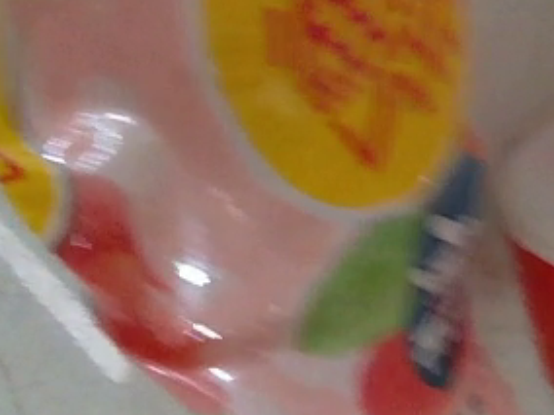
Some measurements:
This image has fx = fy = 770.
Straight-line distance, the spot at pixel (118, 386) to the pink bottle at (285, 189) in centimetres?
10.7
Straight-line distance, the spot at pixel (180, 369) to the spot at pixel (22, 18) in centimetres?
5.0
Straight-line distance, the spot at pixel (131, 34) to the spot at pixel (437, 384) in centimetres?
8.1
